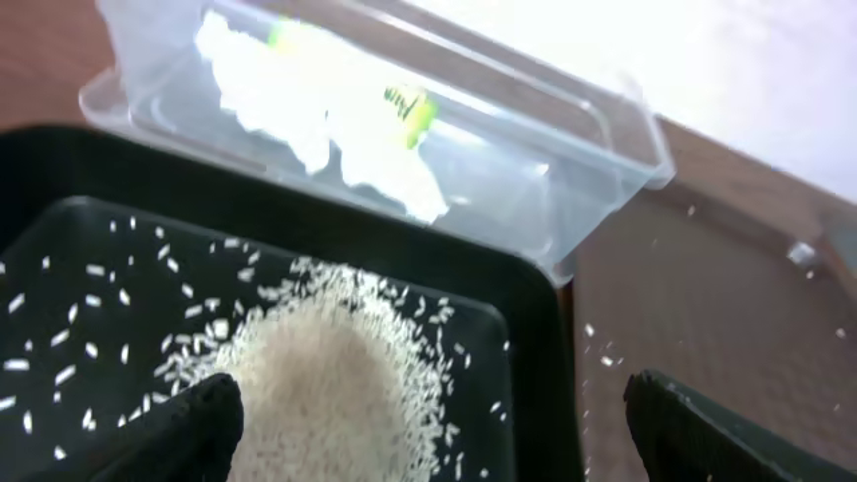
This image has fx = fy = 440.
1. Is the gripper lined up with the green-and-yellow wrapper at column 407, row 109 to within 1 cm?
no
2. Is the gripper lined up with the black tray at column 537, row 350 to within 5 cm?
no
3. How far ahead along the tool axis is the green-and-yellow wrapper at column 407, row 109 from the TCP?
approximately 25.2 cm
